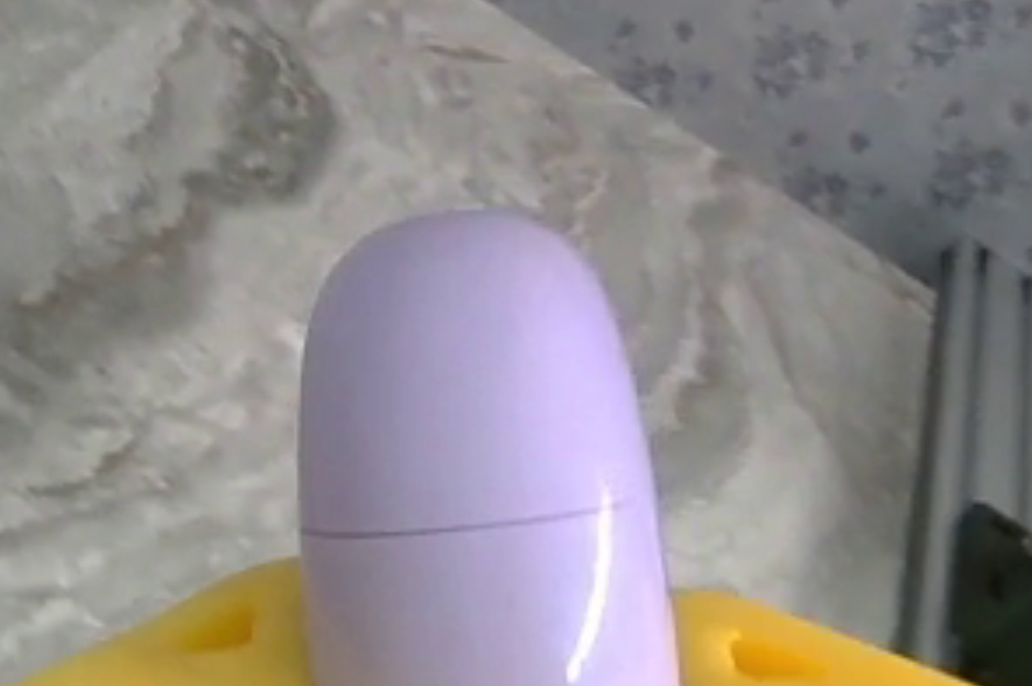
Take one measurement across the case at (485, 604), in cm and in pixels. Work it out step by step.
Real size ≈ 1.9 cm
Opposite edges: (308, 627), (666, 581)
Size in pixels = √((666 - 308)² + (627 - 581)²) = 361 px
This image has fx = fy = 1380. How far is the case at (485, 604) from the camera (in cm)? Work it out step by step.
Depth = focal length · real size / size in pixels = 1380 · 1.9 / 361 = 7.3 cm
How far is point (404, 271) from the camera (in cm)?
7.9
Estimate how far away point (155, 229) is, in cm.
50.3
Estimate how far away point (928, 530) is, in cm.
57.4
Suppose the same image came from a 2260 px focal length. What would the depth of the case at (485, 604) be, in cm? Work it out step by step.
Depth = focal length · real size / size in pixels = 2260 · 1.9 / 361 = 11.9 cm
